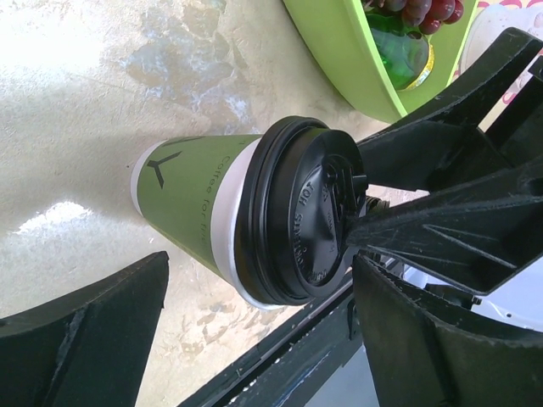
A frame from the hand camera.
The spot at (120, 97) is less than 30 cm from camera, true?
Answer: Yep
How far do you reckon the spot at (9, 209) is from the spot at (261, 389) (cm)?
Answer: About 30.8 cm.
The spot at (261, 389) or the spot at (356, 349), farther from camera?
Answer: Looks like the spot at (356, 349).
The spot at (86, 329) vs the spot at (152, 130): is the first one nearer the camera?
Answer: Yep
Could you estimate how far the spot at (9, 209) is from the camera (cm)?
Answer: Around 16.3 cm.
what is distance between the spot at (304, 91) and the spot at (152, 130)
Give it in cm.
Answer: Roughly 16.3 cm in a straight line.
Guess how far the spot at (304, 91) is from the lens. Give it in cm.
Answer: Looks like 31.7 cm.
